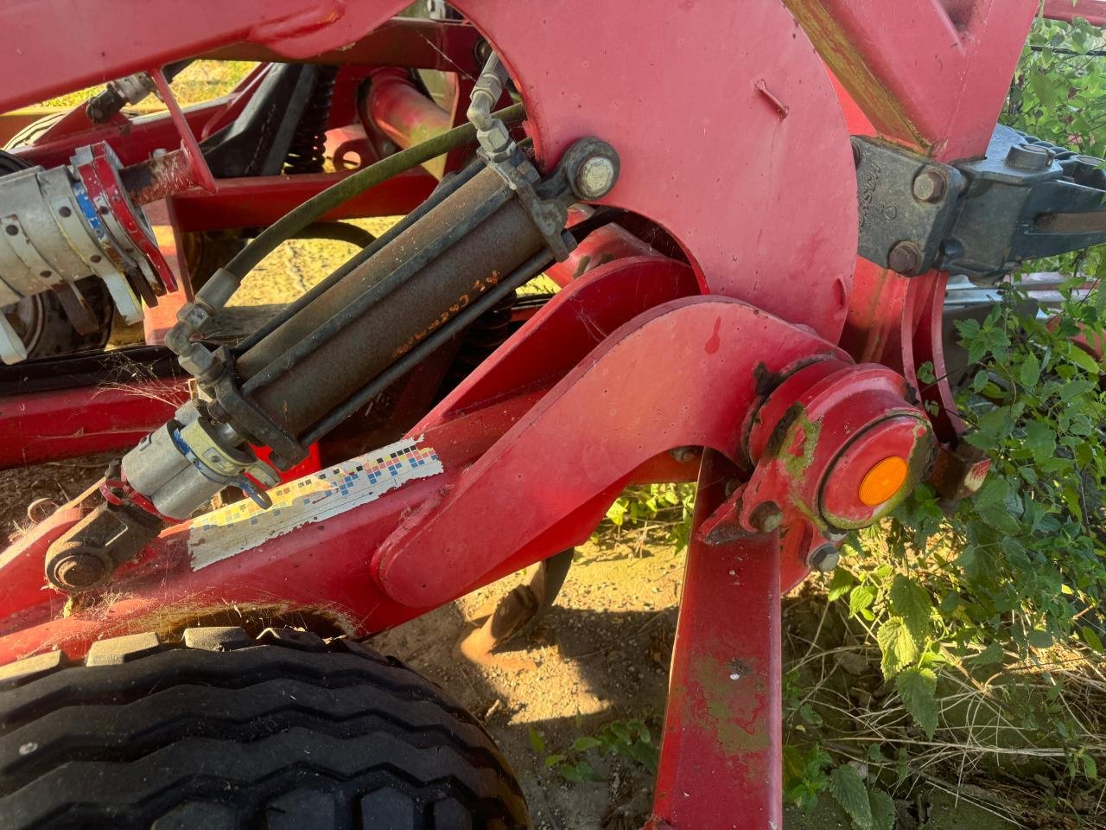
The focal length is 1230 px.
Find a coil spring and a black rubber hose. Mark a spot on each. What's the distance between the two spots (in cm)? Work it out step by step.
Coil spring: at (313, 126), depth ≈ 249.4 cm
Black rubber hose: at (354, 188), depth ≈ 128.1 cm
Difference in the image plane ≈ 44.5 cm
Depth difference = 249.4 - 128.1 = 121.3 cm
Total distance = sqrt(difference in the image plane^2 + depth difference^2) = sqrt(44.5^2 + 121.3^2) = 129.2 cm
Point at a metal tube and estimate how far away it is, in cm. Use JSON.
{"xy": [390, 309], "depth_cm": 125.0}
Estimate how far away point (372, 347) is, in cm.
125.6
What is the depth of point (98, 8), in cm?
102.7
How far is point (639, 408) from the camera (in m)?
1.358
